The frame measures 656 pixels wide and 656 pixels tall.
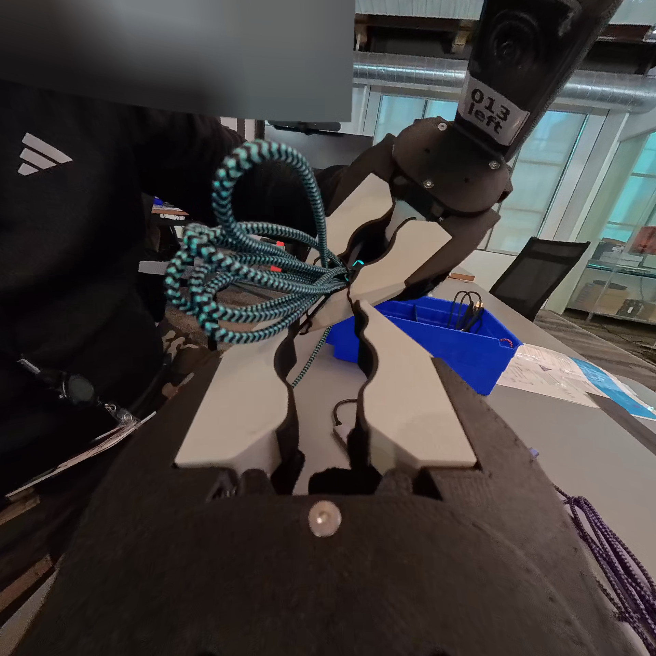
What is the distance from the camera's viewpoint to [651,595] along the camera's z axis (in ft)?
0.69

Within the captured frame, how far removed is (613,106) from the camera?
334.8 centimetres

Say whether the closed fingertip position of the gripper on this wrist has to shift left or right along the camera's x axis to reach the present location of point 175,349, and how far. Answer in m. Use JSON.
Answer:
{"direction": "left", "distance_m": 0.238}

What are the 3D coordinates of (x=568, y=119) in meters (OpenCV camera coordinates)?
(3.417, -2.974, 3.918)

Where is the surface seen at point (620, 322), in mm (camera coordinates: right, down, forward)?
(4587, -94, 4314)

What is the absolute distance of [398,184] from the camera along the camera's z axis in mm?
168

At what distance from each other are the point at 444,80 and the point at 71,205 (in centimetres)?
477.0

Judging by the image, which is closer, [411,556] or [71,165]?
[411,556]

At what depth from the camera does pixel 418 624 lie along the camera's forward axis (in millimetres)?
38

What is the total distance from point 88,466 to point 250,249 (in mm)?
324

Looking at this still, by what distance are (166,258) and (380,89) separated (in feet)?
14.07

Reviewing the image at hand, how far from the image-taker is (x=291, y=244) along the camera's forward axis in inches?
11.72

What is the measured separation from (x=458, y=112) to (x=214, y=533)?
228 mm

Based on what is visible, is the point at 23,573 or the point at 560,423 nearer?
the point at 23,573

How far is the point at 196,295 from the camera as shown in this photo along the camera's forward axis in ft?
0.20

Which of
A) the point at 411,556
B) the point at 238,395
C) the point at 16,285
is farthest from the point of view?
the point at 16,285

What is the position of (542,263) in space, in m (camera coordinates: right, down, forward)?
(1.122, -0.337, 1.438)

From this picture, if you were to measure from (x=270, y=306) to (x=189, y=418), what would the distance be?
4.2 centimetres

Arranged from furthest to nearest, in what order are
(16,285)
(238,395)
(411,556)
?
(16,285) > (238,395) > (411,556)

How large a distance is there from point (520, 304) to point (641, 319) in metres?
4.31

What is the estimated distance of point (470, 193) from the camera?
16.2 centimetres

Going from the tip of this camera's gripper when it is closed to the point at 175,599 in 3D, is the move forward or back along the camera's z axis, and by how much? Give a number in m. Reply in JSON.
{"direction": "back", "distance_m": 0.112}

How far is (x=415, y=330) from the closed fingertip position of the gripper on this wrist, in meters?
0.31

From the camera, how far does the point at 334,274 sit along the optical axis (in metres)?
0.13

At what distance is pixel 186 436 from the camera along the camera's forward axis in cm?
6.7

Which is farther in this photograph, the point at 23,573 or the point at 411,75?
the point at 411,75

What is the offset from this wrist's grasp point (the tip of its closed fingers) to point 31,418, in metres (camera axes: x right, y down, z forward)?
(-0.228, 0.084, 0.059)
